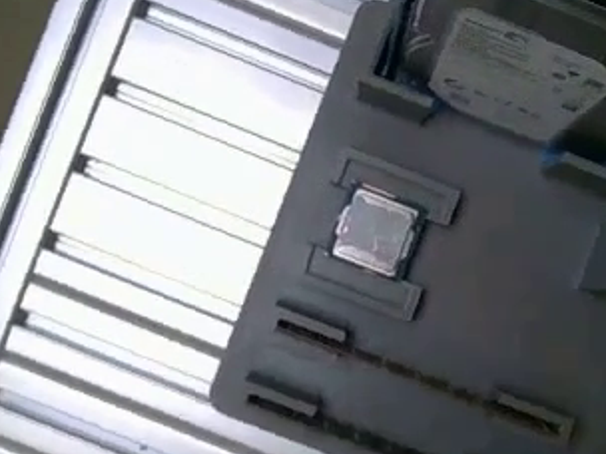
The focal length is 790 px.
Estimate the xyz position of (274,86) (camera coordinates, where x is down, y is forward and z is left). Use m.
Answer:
(-0.065, 0.380, 0.013)

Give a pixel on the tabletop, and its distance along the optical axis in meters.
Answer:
(118, 210), 0.381 meters

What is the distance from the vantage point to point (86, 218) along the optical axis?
1.253 ft

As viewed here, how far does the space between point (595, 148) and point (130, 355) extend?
0.232m

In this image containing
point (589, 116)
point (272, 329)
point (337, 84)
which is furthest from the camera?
point (337, 84)

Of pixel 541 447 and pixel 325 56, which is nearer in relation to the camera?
pixel 541 447

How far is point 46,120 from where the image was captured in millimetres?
388

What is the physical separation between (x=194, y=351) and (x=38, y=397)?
78mm

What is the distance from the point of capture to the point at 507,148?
363mm

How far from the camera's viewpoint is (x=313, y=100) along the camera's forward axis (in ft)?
1.240

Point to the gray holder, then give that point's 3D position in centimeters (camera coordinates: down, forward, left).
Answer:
(515, 329), at (4.8, 35.9, -9.9)

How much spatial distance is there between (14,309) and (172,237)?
83mm

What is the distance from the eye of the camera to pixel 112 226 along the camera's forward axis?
0.381m

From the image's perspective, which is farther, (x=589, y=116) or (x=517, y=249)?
(x=517, y=249)

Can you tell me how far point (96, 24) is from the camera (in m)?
0.389

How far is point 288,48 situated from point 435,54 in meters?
0.100

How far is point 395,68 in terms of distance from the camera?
0.336m

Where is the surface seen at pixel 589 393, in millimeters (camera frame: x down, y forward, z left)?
(78, 356, -134)

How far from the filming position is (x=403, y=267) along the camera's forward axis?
0.355 meters
